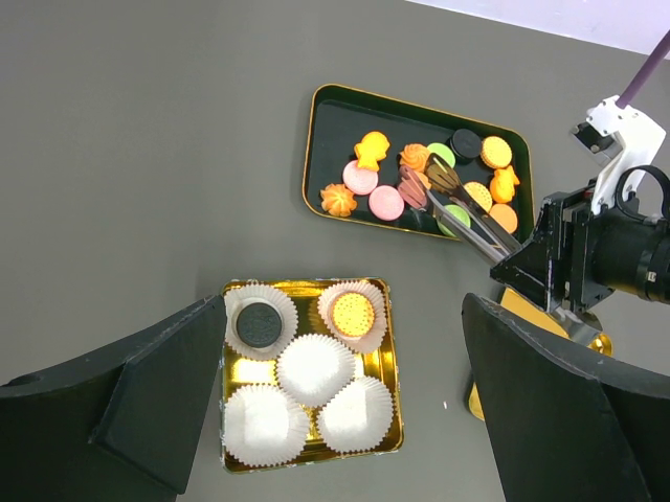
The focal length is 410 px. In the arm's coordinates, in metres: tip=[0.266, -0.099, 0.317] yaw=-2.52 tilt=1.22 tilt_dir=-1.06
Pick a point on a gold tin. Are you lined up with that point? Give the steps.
Gold tin: at (248, 371)
Spot straight below the gripper: (264, 360)
Error right in the picture ≈ -0.014 m
Error up in the picture ≈ -0.011 m
Picture right, in the arm's axes = (cos(yaw), sin(yaw)) = (cos(-2.52), sin(-2.52)) = (-0.813, -0.582)
Picture up, in the arm's axes = (-sin(yaw), cos(yaw)) = (0.582, -0.813)
Move = error right × picture right + error up × picture up = -0.014 × (-0.813, -0.582) + (-0.011) × (0.582, -0.813) = (0.005, 0.017) m
New position = tip + move = (0.266, -0.099) + (0.005, 0.017) = (0.271, -0.082) m
Distance to move = √(0.005² + 0.017²) = 0.018 m
Lined up (within 0.02 m)? 0.018 < 0.02, so yes
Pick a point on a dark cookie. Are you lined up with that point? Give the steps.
Dark cookie: at (259, 325)
Spot straight below the gripper: (264, 360)
Error right in the picture ≈ -0.008 m
Error up in the picture ≈ 0.034 m
Picture right, in the arm's axes = (cos(yaw), sin(yaw)) = (cos(-2.52), sin(-2.52)) = (-0.813, -0.582)
Picture up, in the arm's axes = (-sin(yaw), cos(yaw)) = (0.582, -0.813)
Move = error right × picture right + error up × picture up = -0.008 × (-0.813, -0.582) + 0.034 × (0.582, -0.813) = (0.026, -0.023) m
New position = tip + move = (0.266, -0.099) + (0.026, -0.023) = (0.292, -0.122) m
Distance to move = √(0.026² + (-0.023)²) = 0.035 m
Lined up (within 0.02 m)? 0.035 ≥ 0.02, so no
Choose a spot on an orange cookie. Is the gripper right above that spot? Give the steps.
Orange cookie: at (353, 312)
Spot straight below the gripper: (264, 360)
Error right in the picture ≈ 0.092 m
Error up in the picture ≈ 0.053 m
Picture right, in the arm's axes = (cos(yaw), sin(yaw)) = (cos(-2.52), sin(-2.52)) = (-0.813, -0.582)
Picture up, in the arm's axes = (-sin(yaw), cos(yaw)) = (0.582, -0.813)
Move = error right × picture right + error up × picture up = 0.092 × (-0.813, -0.582) + 0.053 × (0.582, -0.813) = (-0.044, -0.097) m
New position = tip + move = (0.266, -0.099) + (-0.044, -0.097) = (0.222, -0.196) m
Distance to move = √((-0.044)² + (-0.097)²) = 0.107 m
Lined up (within 0.02 m)? 0.107 ≥ 0.02, so no
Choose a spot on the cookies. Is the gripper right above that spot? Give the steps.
Cookies: at (419, 173)
Spot straight below the gripper: (264, 360)
Error right in the picture ≈ 0.180 m
Error up in the picture ≈ 0.234 m
Picture right, in the arm's axes = (cos(yaw), sin(yaw)) = (cos(-2.52), sin(-2.52)) = (-0.813, -0.582)
Picture up, in the arm's axes = (-sin(yaw), cos(yaw)) = (0.582, -0.813)
Move = error right × picture right + error up × picture up = 0.180 × (-0.813, -0.582) + 0.234 × (0.582, -0.813) = (-0.010, -0.295) m
New position = tip + move = (0.266, -0.099) + (-0.010, -0.295) = (0.256, -0.394) m
Distance to move = √((-0.010)² + (-0.295)²) = 0.295 m
Lined up (within 0.02 m)? 0.295 ≥ 0.02, so no
